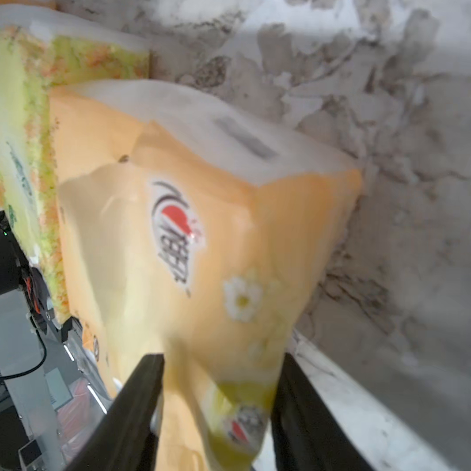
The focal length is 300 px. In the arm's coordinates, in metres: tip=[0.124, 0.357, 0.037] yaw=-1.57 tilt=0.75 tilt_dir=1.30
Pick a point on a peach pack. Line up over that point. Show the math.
Peach pack: pixel (195, 227)
Spot straight below the gripper: (209, 374)
Gap right in the image: about 0.009 m (measured parallel to the ground, though from here the point appears left of the landing spot)
Gap up in the image: about 0.054 m
Image right, in the arm's axes = (cos(yaw), sin(yaw)) = (cos(-1.57), sin(-1.57)) = (0.001, -1.000)
Image up, in the arm's axes = (-sin(yaw), cos(yaw)) = (1.000, 0.001)
Move = gap right * image right + gap up * image up = 0.009 * (0.001, -1.000) + 0.054 * (1.000, 0.001) = (0.054, -0.009) m
Goal = tip + move = (0.124, 0.357) + (0.054, -0.009) = (0.178, 0.348) m
Length of the move = sqrt(0.054^2 + (-0.009)^2) = 0.055 m
Lined up to begin with (within 0.02 m)? 0.055 >= 0.02, so no
